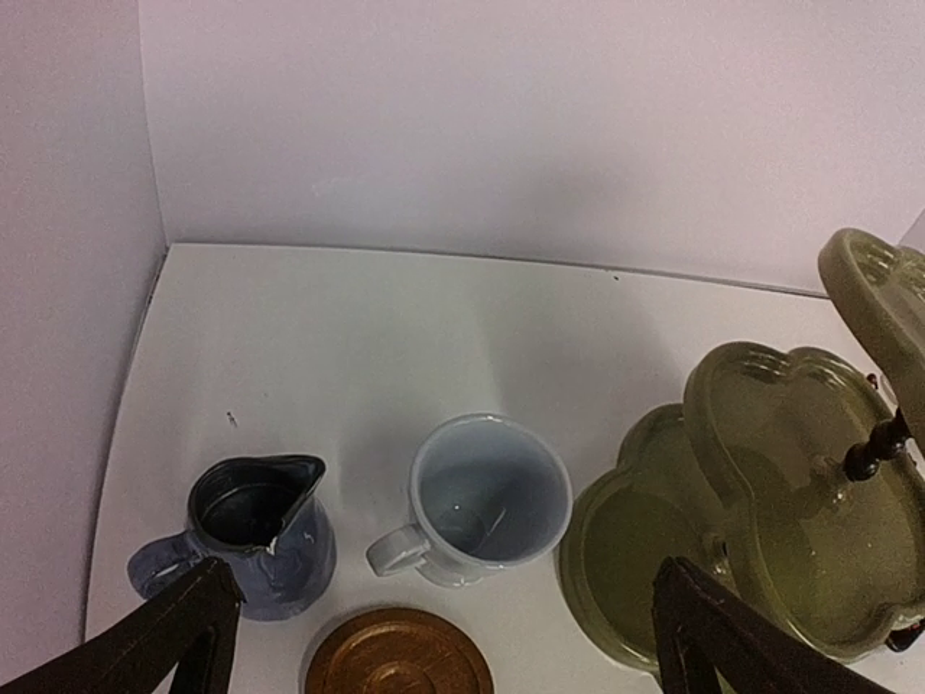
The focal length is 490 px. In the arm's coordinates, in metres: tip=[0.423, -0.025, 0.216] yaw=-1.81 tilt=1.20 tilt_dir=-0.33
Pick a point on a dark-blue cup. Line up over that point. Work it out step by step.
Dark-blue cup: at (260, 538)
Where the gripper would land: (368, 666)
Offset right in the picture ≈ -0.063 m
Offset up in the picture ≈ 0.050 m
Picture right, in the arm's axes = (cos(yaw), sin(yaw)) = (cos(-1.81), sin(-1.81)) = (-0.237, -0.972)
Picture up, in the arm's axes = (-sin(yaw), cos(yaw)) = (0.972, -0.237)
Move = offset right × picture right + offset up × picture up = -0.063 × (-0.237, -0.972) + 0.050 × (0.972, -0.237) = (0.064, 0.049) m
Goal = tip + move = (0.423, -0.025) + (0.064, 0.049) = (0.487, 0.024) m
Distance to move = √(0.064² + 0.049²) = 0.081 m
Lined up to begin with (within 0.02 m)? 0.081 ≥ 0.02, so no
